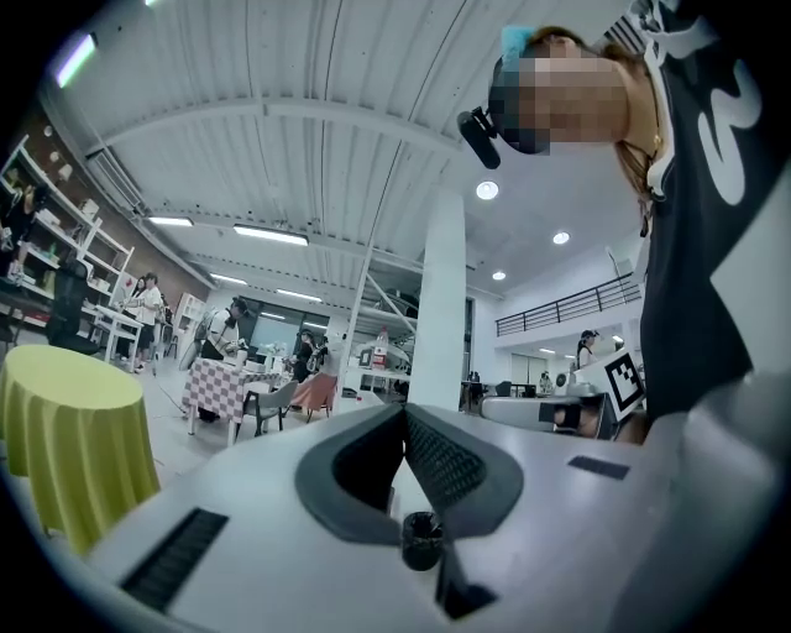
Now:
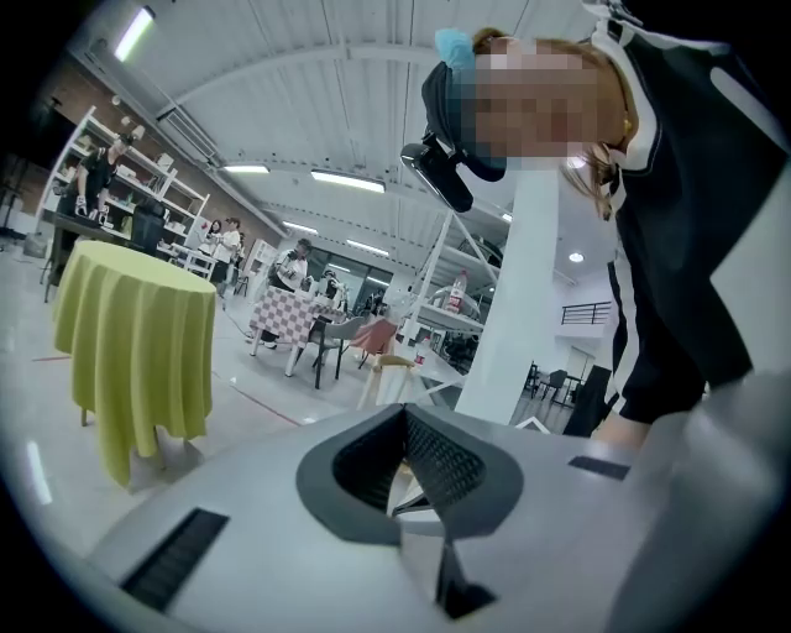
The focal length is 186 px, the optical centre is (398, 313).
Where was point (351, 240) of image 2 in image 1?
[282, 289]
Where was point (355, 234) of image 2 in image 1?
[285, 282]
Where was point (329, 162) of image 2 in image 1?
[252, 215]
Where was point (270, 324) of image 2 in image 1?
[202, 400]
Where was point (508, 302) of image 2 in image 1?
[426, 355]
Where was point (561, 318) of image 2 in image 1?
[496, 331]
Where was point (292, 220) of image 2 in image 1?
[219, 272]
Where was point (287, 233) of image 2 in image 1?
[215, 284]
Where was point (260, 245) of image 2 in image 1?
[187, 299]
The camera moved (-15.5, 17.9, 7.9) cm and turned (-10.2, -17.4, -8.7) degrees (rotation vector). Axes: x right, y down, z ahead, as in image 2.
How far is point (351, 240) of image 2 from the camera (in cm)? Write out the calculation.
In image 1: (282, 289)
Lens distortion: too large to triangulate
Estimated depth ≈ 469.5 cm
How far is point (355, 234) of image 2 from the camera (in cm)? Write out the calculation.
In image 1: (285, 282)
Lens distortion: too large to triangulate
Estimated depth ≈ 462.6 cm
